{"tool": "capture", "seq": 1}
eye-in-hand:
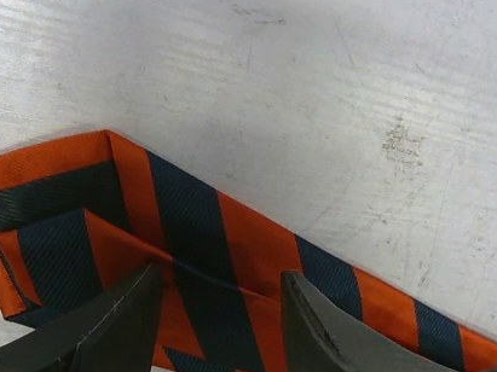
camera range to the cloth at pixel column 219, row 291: 16.1 centimetres
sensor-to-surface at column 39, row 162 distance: 13.6 centimetres
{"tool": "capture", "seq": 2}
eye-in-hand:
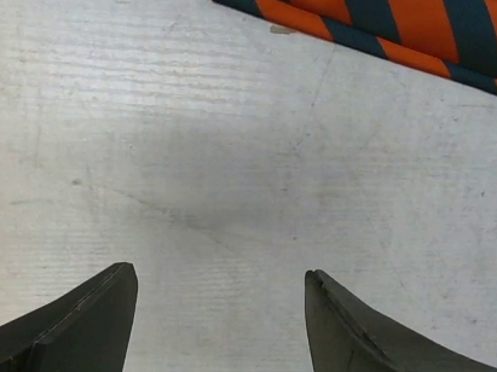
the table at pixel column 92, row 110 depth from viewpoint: 22.8 centimetres
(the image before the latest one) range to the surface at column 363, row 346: 8.4 centimetres
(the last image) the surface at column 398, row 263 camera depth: 26.0 centimetres
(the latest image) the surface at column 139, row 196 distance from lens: 23.6 centimetres
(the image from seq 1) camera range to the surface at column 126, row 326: 10.7 centimetres
